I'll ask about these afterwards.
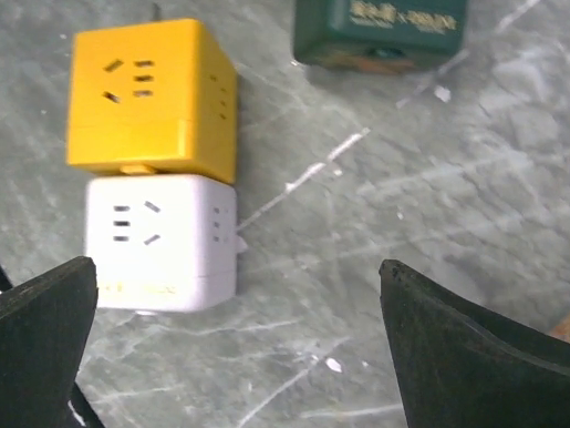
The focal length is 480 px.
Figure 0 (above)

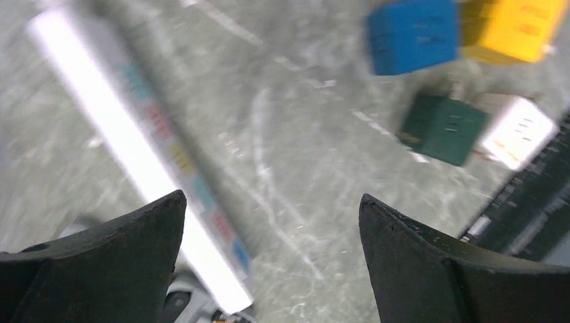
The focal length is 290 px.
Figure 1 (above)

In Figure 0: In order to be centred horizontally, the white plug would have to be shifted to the right.
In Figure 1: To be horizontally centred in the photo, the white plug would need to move left.
